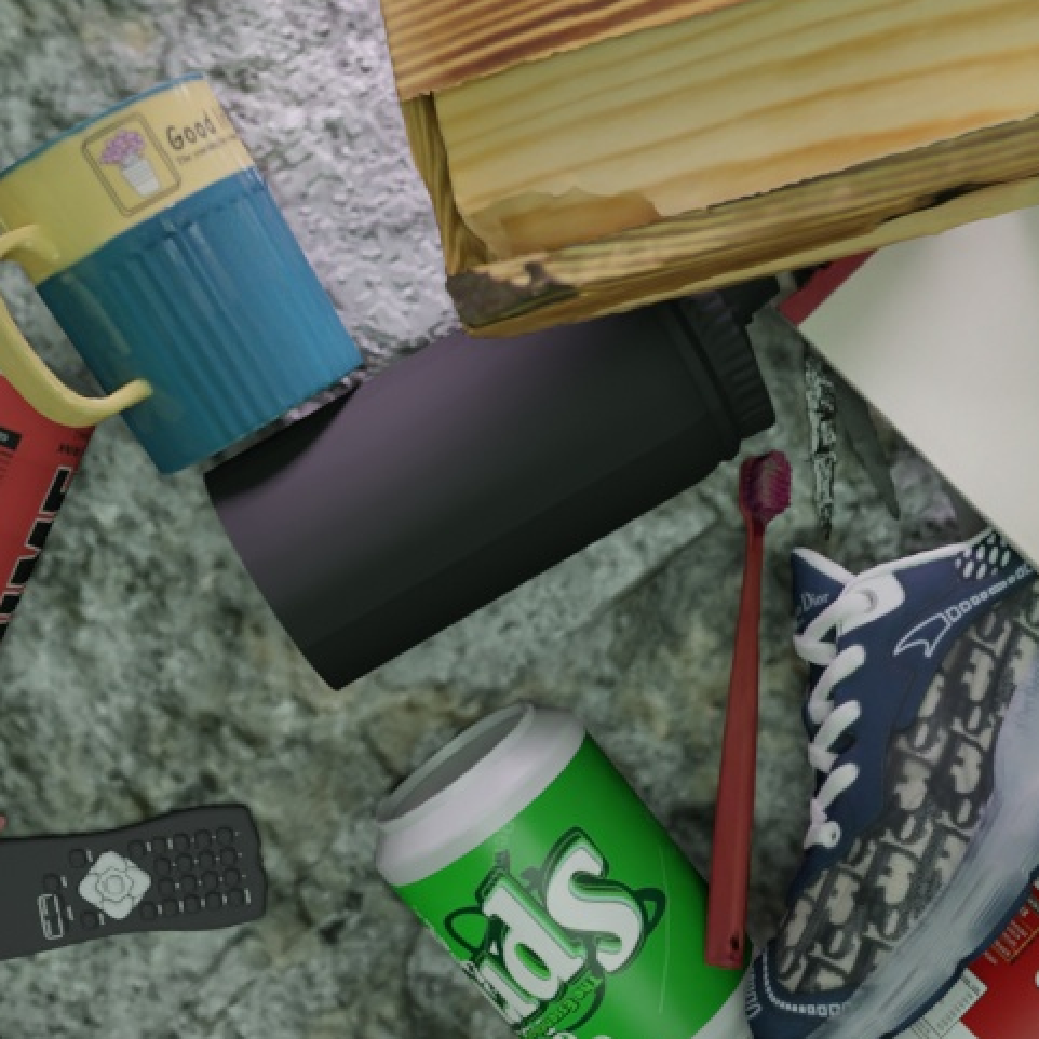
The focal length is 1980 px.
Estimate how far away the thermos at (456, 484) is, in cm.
67.9
